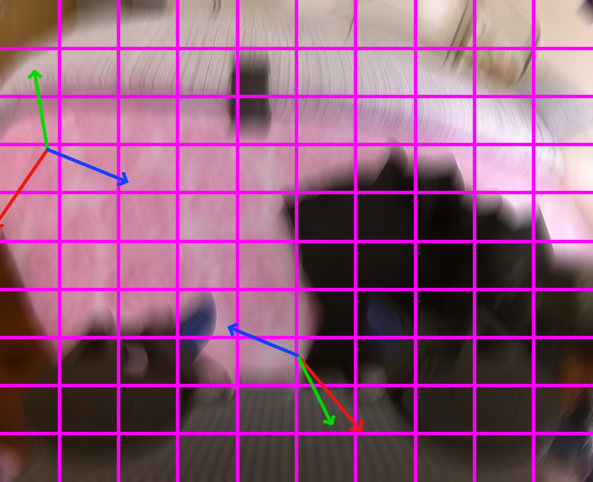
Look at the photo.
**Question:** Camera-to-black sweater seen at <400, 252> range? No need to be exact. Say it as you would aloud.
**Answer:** fourteen inches

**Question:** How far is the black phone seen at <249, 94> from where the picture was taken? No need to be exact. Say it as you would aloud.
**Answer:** nineteen inches

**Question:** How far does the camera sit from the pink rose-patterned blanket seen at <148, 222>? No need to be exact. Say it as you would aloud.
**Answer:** twelve inches

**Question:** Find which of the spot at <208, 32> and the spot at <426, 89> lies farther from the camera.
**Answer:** the spot at <426, 89>

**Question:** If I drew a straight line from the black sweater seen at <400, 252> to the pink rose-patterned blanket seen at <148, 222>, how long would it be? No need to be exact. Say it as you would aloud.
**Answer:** thirteen inches

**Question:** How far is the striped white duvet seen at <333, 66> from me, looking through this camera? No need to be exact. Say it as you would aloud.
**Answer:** twenty-one inches

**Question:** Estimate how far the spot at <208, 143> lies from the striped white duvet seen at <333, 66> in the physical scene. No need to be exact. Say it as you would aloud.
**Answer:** thirteen inches

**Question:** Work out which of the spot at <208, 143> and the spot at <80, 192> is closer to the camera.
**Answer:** the spot at <80, 192>

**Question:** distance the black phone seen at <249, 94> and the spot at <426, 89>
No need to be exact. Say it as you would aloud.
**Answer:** eighteen inches

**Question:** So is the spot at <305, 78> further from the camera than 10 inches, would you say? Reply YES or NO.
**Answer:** YES

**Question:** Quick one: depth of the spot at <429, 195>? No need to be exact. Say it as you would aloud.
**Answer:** sixteen inches

